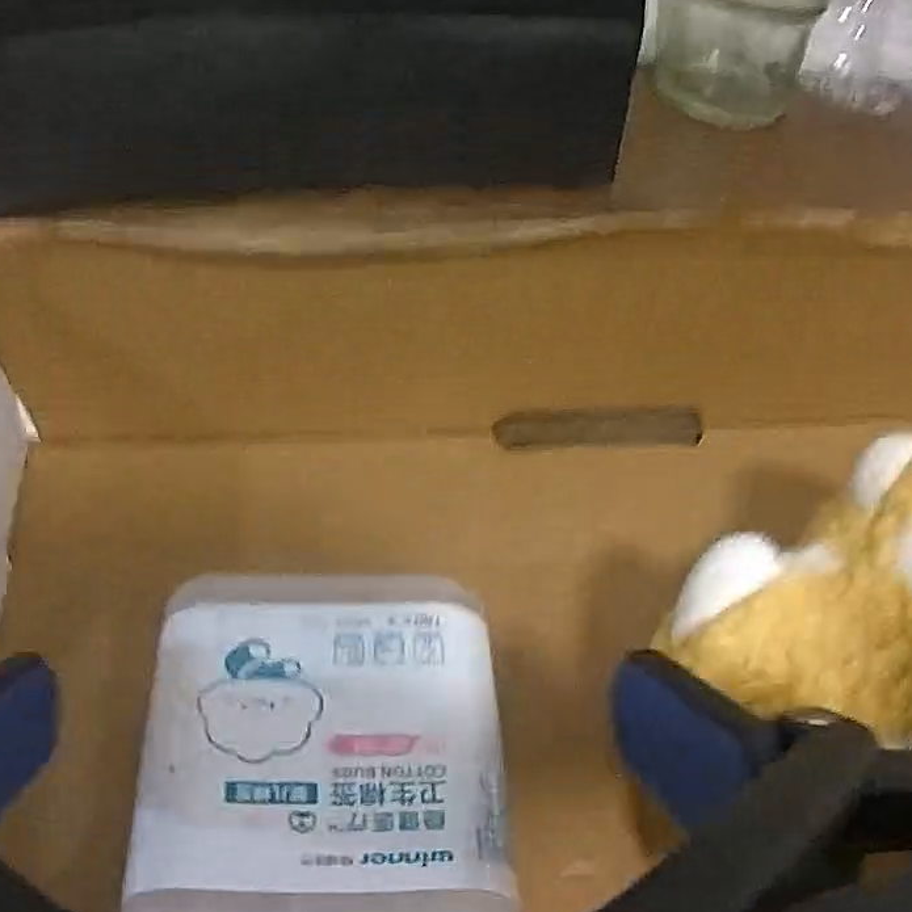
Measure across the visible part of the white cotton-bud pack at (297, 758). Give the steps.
Actual span ≈ 6.2 cm
Opposite edges: (137, 771), (500, 742)
Apparent span = √((500 − 137)² + (771 − 742)²) = 364 px
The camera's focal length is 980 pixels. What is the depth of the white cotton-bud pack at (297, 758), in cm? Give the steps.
Distance from the camera = focal length × actual span ÷ apparent span = 980 × 6.2 ÷ 364 = 16.7 cm
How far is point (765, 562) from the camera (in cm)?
16.8
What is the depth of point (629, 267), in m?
0.219
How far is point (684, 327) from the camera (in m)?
0.233
